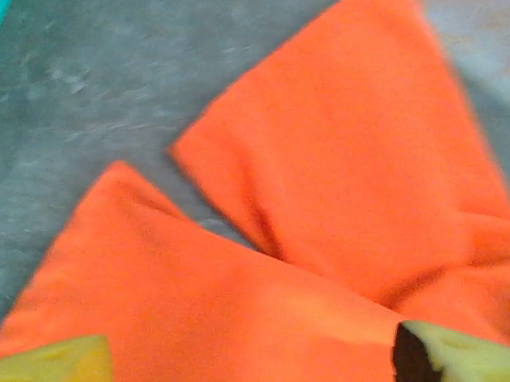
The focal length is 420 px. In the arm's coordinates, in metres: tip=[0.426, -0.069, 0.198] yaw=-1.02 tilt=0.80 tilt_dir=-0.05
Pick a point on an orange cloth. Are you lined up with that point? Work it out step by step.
Orange cloth: at (335, 199)
Where the gripper would land if lowered vertically: (108, 298)
Gap right in the image ≈ 0.164 m
Gap up in the image ≈ 0.066 m
Image right, in the arm's axes = (cos(yaw), sin(yaw)) = (cos(-1.02), sin(-1.02)) = (0.523, -0.852)
Image up, in the arm's axes = (-sin(yaw), cos(yaw)) = (0.852, 0.523)
Move = gap right × image right + gap up × image up = 0.164 × (0.523, -0.852) + 0.066 × (0.852, 0.523) = (0.142, -0.105) m
New position = tip + move = (0.426, -0.069) + (0.142, -0.105) = (0.568, -0.174) m
Length of the move = √(0.142² + (-0.105)²) = 0.177 m
Lined up (within 0.02 m)? 0.177 ≥ 0.02, so no
